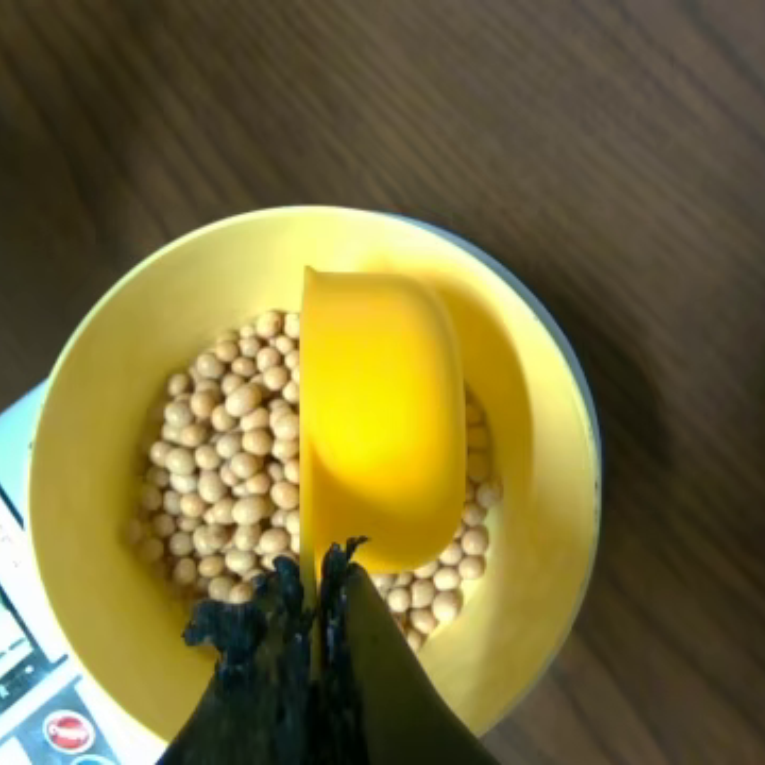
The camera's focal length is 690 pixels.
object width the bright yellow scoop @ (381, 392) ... 0.028 m
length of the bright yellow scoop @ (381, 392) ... 0.053 m
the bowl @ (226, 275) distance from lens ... 0.170 m
